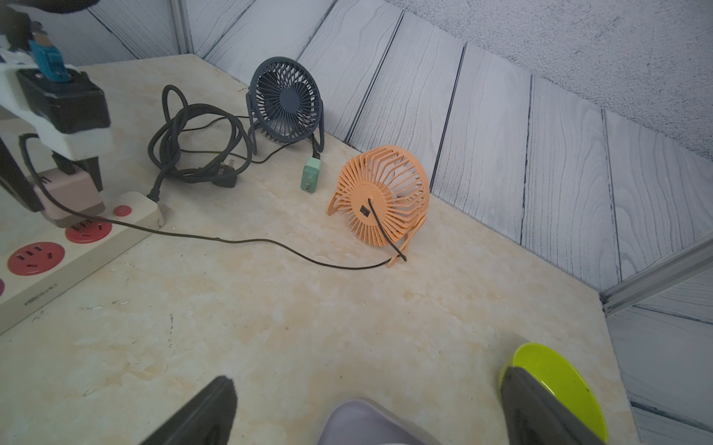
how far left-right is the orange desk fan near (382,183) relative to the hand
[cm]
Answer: 3.2 cm right.
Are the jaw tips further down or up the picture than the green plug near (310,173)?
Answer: Down.
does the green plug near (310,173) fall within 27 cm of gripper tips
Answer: No.
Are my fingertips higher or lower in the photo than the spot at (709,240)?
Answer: Lower.
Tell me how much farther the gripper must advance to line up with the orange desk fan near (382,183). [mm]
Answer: 268 mm.
